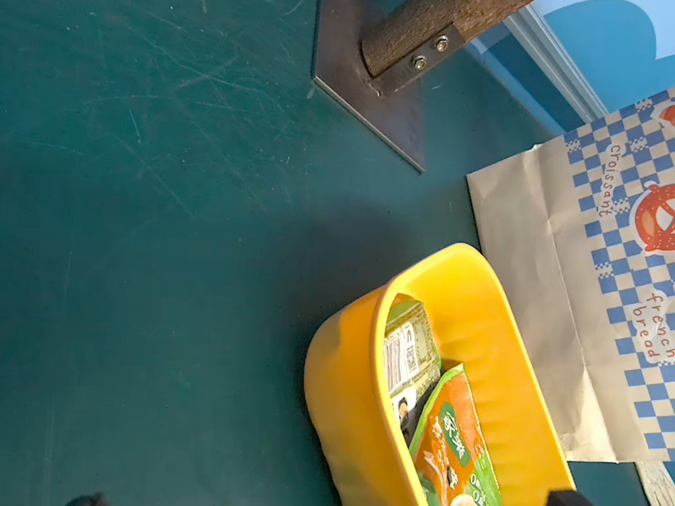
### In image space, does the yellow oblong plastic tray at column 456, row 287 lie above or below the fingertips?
above

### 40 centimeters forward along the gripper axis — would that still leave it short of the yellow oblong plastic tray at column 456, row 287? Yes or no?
no

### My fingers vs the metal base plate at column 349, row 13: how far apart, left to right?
15 millimeters right

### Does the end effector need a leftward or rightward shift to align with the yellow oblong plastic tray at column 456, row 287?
right

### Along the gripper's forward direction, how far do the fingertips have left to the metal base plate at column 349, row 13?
~338 millimeters

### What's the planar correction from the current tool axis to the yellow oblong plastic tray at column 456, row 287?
84 millimeters right, 76 millimeters down

